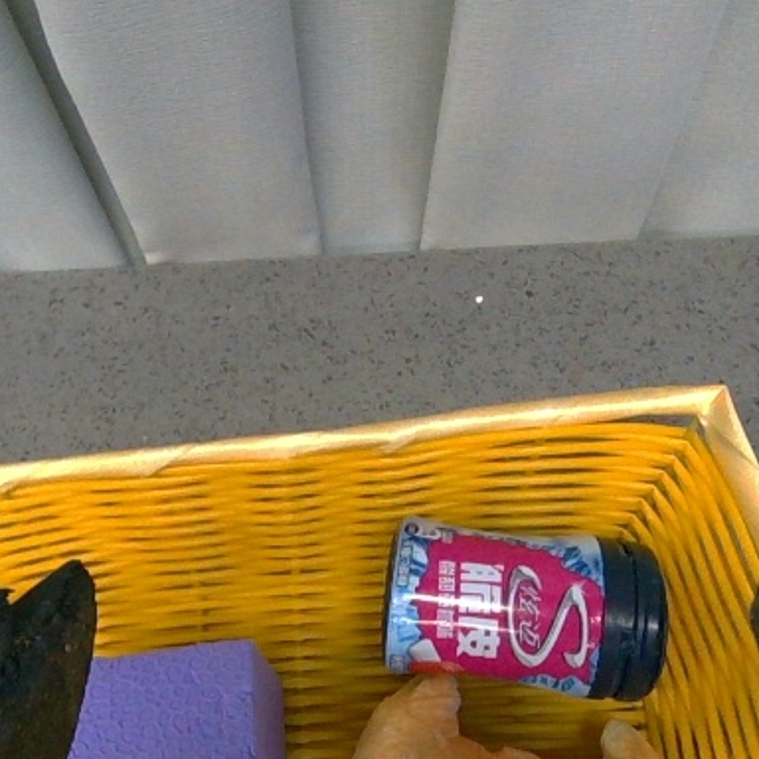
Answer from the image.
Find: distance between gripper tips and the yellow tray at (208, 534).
approx. 16.9 cm
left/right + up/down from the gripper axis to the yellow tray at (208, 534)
left: 5.5 cm, down: 8.9 cm
